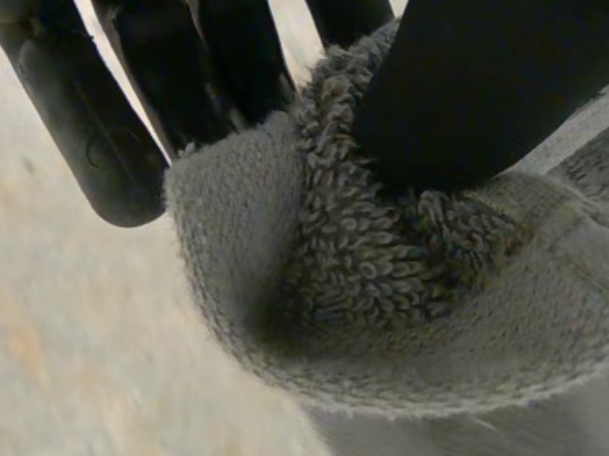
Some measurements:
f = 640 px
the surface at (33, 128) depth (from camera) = 58.2cm
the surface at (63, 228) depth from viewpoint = 58.3cm
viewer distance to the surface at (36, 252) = 57.5cm
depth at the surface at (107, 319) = 58.8cm
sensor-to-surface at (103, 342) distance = 58.6cm
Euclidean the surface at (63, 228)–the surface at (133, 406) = 17.5cm
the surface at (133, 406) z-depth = 58.9cm
